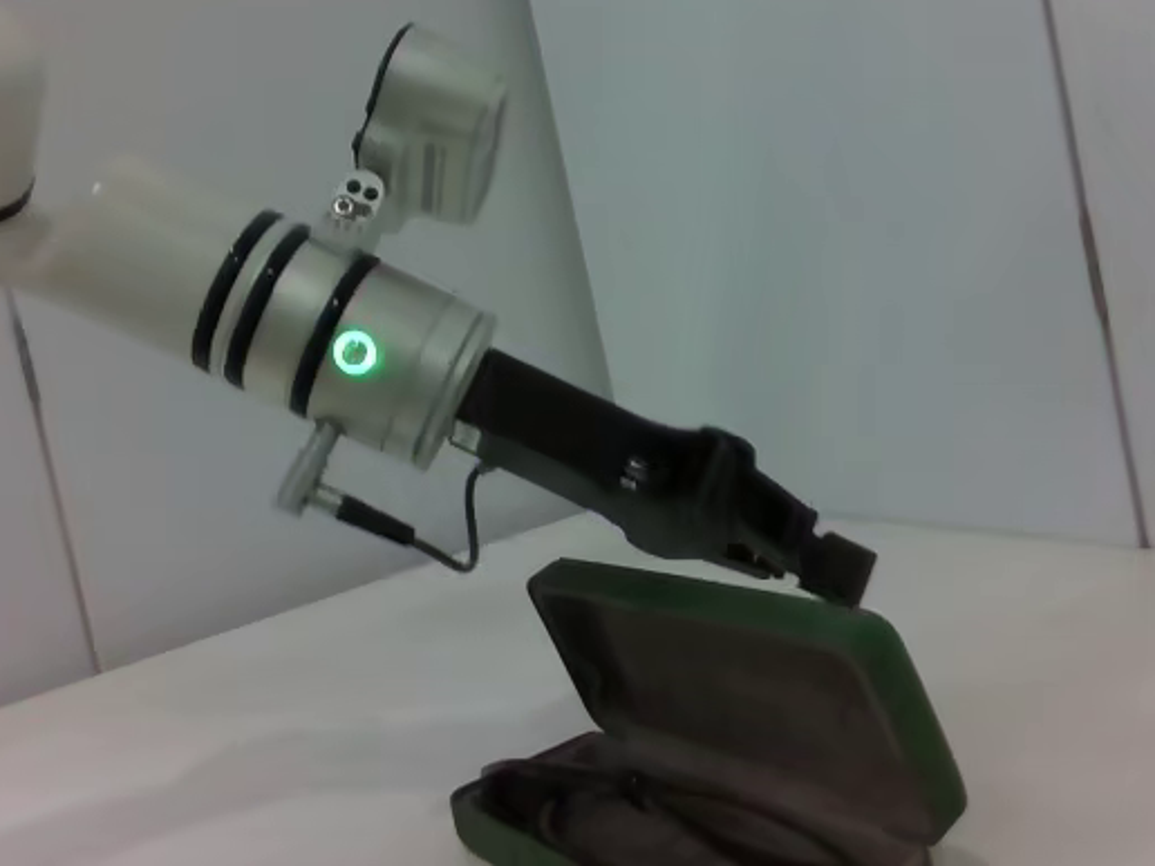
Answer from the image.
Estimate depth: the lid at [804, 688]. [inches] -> about 15.1 inches
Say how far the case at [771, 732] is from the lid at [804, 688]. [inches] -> about 1.2 inches
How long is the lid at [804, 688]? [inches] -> about 5.6 inches
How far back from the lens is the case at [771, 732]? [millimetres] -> about 405 millimetres
